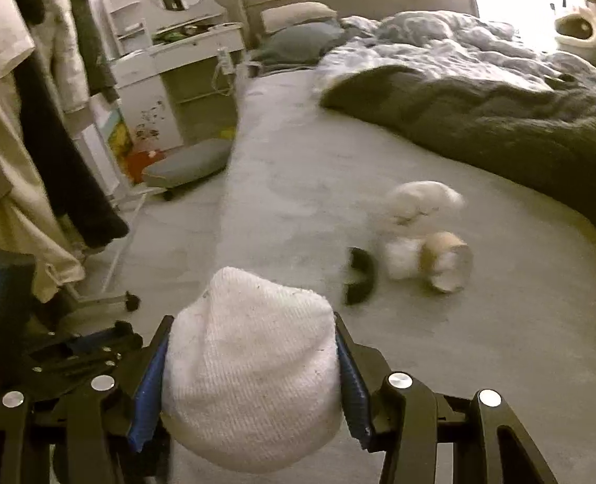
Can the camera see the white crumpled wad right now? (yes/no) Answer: yes
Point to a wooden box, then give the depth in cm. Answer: not in view
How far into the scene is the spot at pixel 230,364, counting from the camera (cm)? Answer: 8.5 cm
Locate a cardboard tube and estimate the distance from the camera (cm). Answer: 448,267, 22.7 cm
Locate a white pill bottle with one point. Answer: no white pill bottle in this image
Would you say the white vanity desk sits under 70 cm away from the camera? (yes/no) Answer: no
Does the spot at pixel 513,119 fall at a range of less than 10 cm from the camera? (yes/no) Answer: no
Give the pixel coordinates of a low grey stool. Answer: 188,165
